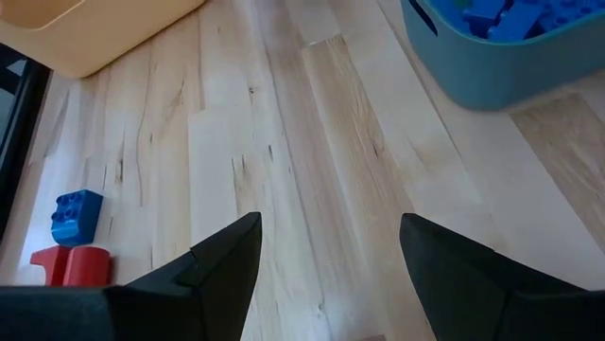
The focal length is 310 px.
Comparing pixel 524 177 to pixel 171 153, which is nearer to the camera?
pixel 524 177

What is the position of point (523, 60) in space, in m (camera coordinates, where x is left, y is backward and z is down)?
(-0.119, -0.165, -0.061)

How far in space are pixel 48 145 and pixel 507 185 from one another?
47.8 centimetres

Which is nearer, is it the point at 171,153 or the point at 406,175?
the point at 406,175

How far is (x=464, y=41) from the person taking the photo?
16.6cm

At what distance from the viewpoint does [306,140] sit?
262 mm

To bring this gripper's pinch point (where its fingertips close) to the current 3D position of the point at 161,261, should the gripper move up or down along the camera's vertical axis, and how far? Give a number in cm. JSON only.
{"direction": "down", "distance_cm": 5.5}

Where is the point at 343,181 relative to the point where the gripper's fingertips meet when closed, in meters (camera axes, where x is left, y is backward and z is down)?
(-0.019, -0.127, -0.013)

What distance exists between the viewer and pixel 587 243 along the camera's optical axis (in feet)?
0.576

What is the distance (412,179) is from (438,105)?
0.216 feet

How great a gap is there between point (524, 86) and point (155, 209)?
0.303m

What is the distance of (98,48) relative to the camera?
377 millimetres

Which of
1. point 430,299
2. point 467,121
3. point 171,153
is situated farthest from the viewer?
point 171,153

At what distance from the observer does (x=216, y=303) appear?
6.5 cm

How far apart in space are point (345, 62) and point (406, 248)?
0.226 meters

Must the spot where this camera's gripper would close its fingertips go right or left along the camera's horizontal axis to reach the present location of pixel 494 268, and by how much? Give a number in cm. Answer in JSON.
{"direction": "right", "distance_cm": 3.1}

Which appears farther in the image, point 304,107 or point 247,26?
point 247,26

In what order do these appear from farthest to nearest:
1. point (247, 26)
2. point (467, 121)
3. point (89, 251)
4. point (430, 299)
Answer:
point (247, 26) > point (89, 251) > point (467, 121) > point (430, 299)

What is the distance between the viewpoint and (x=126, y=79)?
0.378 metres

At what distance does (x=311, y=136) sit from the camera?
0.262 m

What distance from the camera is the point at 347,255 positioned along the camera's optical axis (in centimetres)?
21.2

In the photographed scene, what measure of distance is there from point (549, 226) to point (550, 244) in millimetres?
11

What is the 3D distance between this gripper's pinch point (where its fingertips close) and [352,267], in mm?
111

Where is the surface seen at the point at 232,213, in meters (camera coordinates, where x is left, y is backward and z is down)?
(0.061, -0.253, 0.033)

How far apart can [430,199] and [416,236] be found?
0.131 m

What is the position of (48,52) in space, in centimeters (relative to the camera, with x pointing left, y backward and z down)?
(30.4, -35.9, -14.3)

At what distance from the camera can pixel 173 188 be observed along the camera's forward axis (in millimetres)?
283
